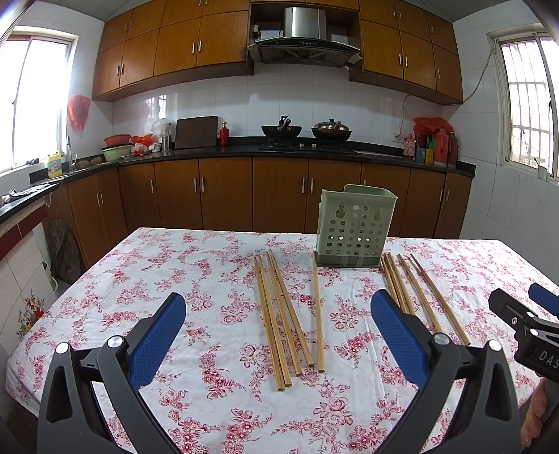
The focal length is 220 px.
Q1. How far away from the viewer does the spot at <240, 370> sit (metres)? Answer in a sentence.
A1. The range from the camera to the spot at <240, 370> is 0.196 metres.

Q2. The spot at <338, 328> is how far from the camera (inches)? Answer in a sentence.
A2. The spot at <338, 328> appears at a camera distance of 10.2 inches.

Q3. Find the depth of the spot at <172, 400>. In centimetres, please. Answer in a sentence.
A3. The camera is separated from the spot at <172, 400> by 14.9 centimetres.

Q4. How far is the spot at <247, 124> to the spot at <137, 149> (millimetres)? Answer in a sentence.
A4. In the real scene, the spot at <247, 124> and the spot at <137, 149> are separated by 1067 millimetres, point to point.

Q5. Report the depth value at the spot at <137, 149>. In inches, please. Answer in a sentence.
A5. Relative to the camera, the spot at <137, 149> sits at a depth of 66.5 inches.

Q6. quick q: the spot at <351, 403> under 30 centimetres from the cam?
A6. yes

